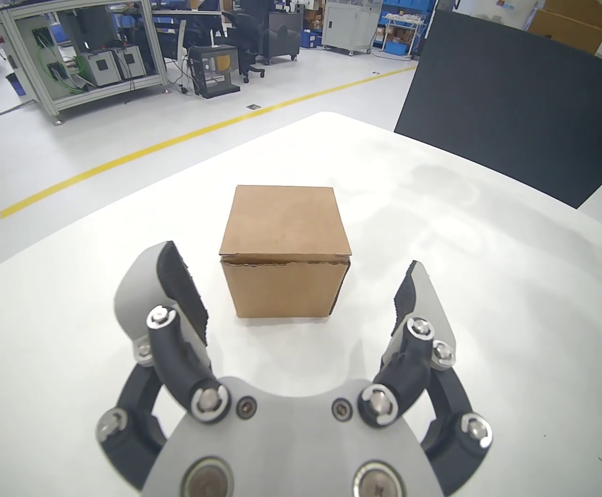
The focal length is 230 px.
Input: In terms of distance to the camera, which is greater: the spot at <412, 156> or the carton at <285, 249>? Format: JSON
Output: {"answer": "spot at <412, 156>"}
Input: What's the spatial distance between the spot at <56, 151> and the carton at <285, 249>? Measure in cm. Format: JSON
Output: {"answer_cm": 249}
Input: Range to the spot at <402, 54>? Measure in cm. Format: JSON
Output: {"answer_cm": 530}
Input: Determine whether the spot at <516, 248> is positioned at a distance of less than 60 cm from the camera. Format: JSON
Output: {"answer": true}
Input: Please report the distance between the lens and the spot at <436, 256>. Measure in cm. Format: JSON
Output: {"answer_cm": 26}
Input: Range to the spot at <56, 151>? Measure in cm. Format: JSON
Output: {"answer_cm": 161}
